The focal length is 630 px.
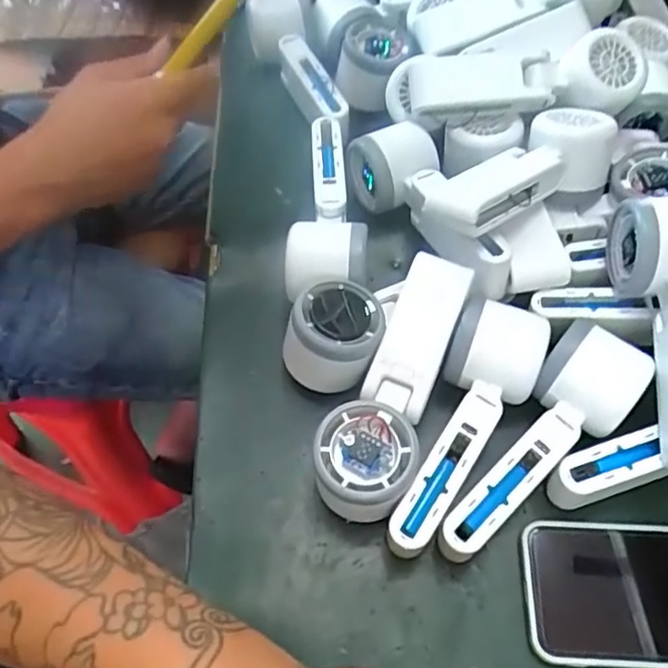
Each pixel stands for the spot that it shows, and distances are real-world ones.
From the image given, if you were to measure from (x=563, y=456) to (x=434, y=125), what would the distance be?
26.8cm

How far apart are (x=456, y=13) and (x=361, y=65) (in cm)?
9.3

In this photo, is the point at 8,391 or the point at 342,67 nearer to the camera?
the point at 342,67

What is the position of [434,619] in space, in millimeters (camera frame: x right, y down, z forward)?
(57, 160, 353)

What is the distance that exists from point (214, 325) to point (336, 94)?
22.1 cm

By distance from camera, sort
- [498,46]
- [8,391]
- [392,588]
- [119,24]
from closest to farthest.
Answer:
[392,588] → [498,46] → [8,391] → [119,24]

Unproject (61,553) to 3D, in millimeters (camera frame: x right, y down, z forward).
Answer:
(-129, 104, 297)

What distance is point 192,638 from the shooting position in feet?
0.897

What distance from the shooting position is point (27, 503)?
317 millimetres

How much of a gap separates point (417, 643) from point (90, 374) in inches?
17.00

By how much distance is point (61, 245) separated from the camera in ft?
2.348

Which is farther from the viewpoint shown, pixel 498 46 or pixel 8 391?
pixel 8 391

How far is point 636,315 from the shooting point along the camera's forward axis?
0.399m

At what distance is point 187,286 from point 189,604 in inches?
18.54

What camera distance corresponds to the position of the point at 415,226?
0.465m

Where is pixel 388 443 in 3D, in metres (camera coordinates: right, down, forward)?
(0.031, 0.062, 0.358)

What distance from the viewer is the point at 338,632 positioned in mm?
347

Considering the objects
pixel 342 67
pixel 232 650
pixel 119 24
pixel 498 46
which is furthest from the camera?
pixel 119 24

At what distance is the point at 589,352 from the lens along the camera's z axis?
0.373 m

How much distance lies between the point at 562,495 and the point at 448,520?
0.292 feet

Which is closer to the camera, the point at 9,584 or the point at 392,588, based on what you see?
the point at 9,584

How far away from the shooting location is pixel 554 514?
37.2cm

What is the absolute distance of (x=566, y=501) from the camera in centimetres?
38.2
